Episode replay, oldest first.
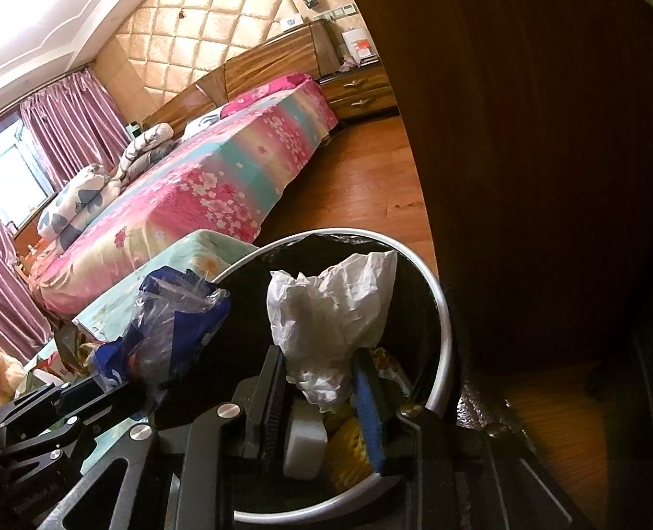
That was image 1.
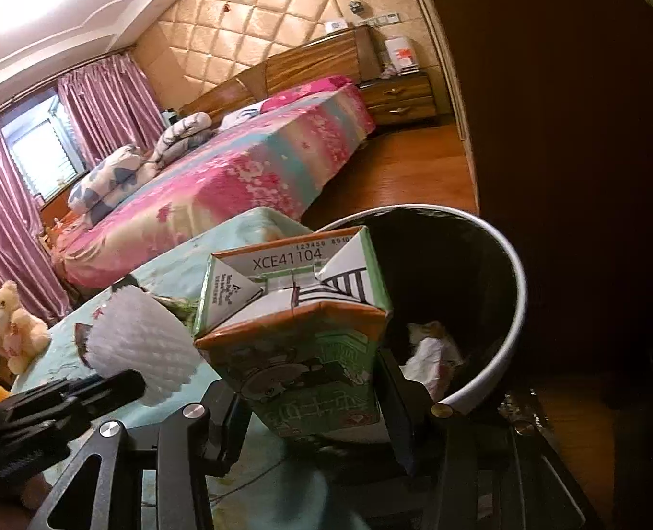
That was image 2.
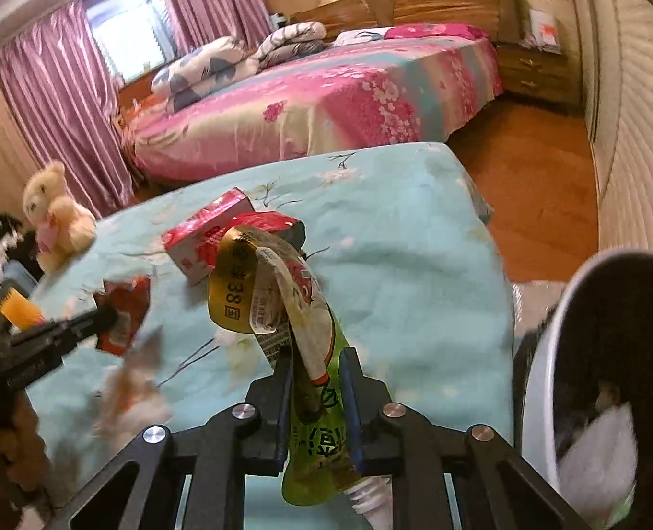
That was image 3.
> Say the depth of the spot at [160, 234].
306 millimetres.
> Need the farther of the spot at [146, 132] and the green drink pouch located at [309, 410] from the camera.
The spot at [146, 132].
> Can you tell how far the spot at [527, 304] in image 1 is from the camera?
324 millimetres.
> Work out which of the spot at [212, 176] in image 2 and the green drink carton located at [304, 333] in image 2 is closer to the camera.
The green drink carton located at [304, 333] in image 2.
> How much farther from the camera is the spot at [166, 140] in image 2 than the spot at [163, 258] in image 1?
1369 millimetres.
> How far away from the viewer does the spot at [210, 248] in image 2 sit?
384 millimetres.
